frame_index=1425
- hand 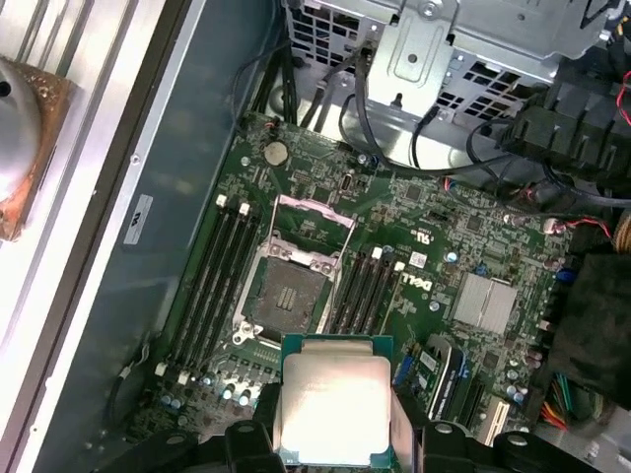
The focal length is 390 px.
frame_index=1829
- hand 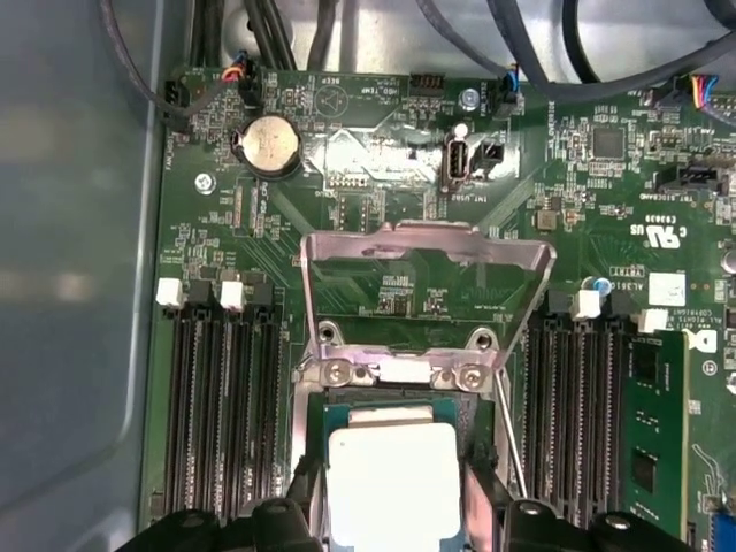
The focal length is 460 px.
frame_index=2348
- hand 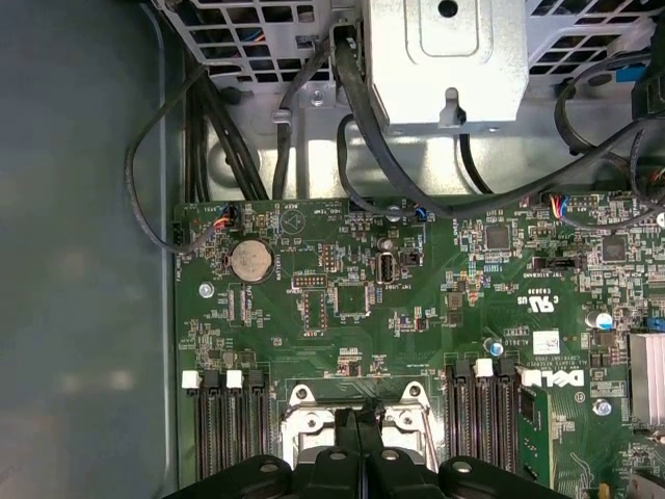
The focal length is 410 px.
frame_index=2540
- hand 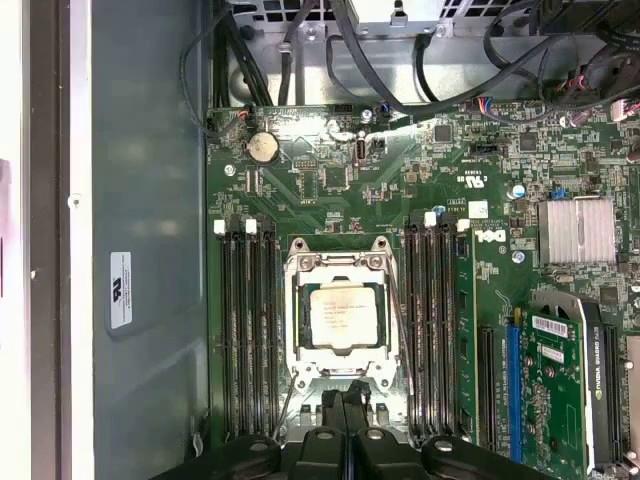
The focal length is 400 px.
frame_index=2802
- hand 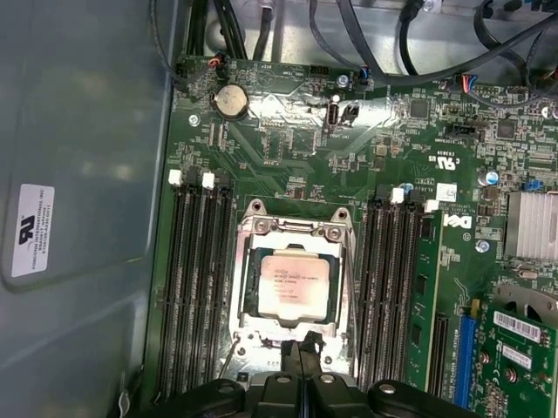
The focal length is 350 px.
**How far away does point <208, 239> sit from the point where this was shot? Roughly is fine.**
approximately 9in

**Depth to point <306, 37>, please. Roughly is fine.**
approximately 10in

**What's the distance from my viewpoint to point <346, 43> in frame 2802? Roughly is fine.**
approximately 9in

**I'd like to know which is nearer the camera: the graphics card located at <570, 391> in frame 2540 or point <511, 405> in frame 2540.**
the graphics card located at <570, 391> in frame 2540

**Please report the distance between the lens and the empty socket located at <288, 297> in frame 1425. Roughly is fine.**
approximately 13in

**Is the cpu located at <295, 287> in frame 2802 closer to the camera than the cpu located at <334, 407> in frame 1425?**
nope

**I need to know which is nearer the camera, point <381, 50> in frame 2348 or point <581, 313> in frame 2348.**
point <381, 50> in frame 2348

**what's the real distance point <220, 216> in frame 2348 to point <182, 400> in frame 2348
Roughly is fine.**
approximately 4in

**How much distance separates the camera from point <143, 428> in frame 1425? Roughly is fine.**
approximately 13in

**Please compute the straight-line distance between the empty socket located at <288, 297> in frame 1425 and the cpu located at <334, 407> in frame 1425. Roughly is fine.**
approximately 7in

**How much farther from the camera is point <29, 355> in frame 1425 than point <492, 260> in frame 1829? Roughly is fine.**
8in

